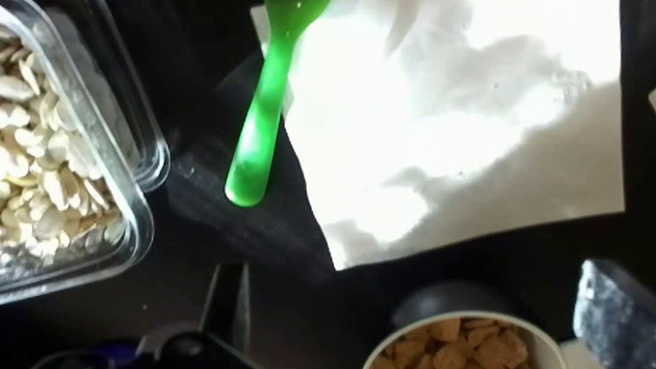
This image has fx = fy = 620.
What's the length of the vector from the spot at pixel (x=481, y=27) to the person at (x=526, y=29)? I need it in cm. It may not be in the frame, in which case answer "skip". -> skip
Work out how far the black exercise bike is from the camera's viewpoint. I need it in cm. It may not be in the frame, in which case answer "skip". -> skip
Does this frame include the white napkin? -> yes
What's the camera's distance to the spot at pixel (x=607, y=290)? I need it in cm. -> 14.8 cm
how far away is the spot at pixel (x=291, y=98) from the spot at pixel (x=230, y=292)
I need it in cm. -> 20.1 cm
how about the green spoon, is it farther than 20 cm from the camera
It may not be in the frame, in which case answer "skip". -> yes
